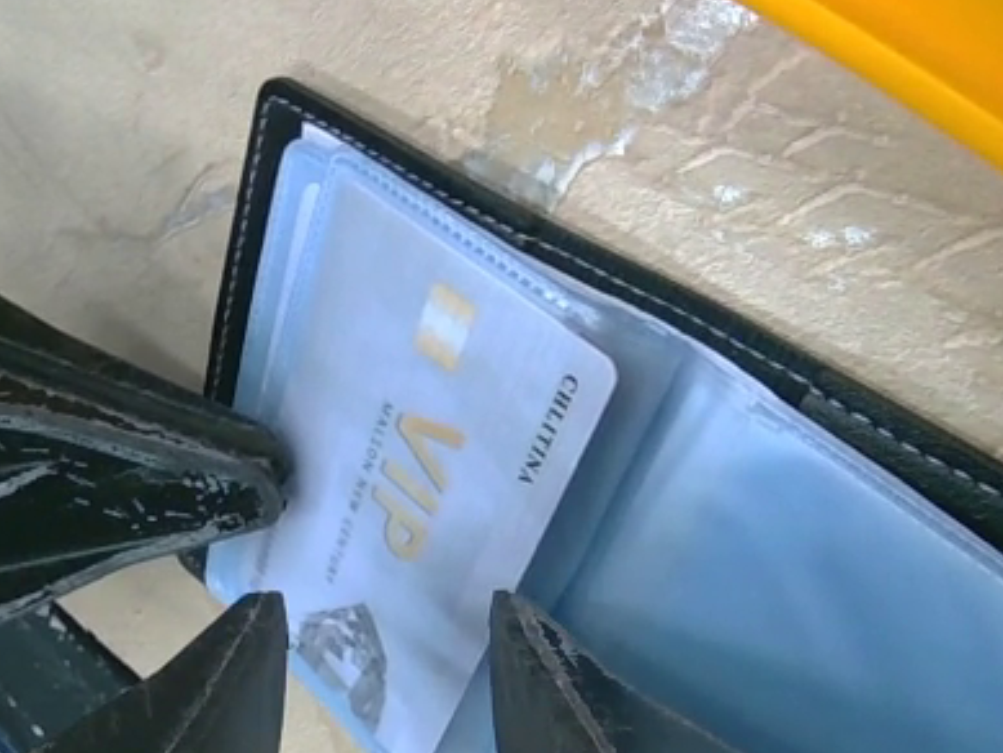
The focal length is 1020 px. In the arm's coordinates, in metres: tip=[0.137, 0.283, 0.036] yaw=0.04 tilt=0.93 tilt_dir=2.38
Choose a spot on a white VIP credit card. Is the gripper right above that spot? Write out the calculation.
White VIP credit card: at (437, 403)
Spot straight below the gripper: (446, 592)
Offset right in the picture ≈ -0.001 m
Offset up in the picture ≈ 0.030 m
Picture right, in the arm's axes = (cos(yaw), sin(yaw)) = (cos(0.04), sin(0.04)) = (0.999, 0.040)
Picture up, in the arm's axes = (-sin(yaw), cos(yaw)) = (-0.040, 0.999)
Move = offset right × picture right + offset up × picture up = -0.001 × (0.999, 0.040) + 0.030 × (-0.040, 0.999) = (-0.002, 0.030) m
Target = tip + move = (0.137, 0.283) + (-0.002, 0.030) = (0.135, 0.313) m
Length of the move = √((-0.002)² + 0.030²) = 0.030 m
Lined up (within 0.02 m)? 0.030 ≥ 0.02, so no
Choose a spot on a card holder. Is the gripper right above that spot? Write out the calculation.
Card holder: at (821, 584)
Spot straight below the gripper: (446, 592)
Offset right in the picture ≈ 0.056 m
Offset up in the picture ≈ 0.014 m
Picture right, in the arm's axes = (cos(yaw), sin(yaw)) = (cos(0.04), sin(0.04)) = (0.999, 0.040)
Picture up, in the arm's axes = (-sin(yaw), cos(yaw)) = (-0.040, 0.999)
Move = offset right × picture right + offset up × picture up = 0.056 × (0.999, 0.040) + 0.014 × (-0.040, 0.999) = (0.055, 0.016) m
Target = tip + move = (0.137, 0.283) + (0.055, 0.016) = (0.192, 0.299) m
Length of the move = √(0.055² + 0.016²) = 0.057 m
Lined up (within 0.02 m)? 0.057 ≥ 0.02, so no
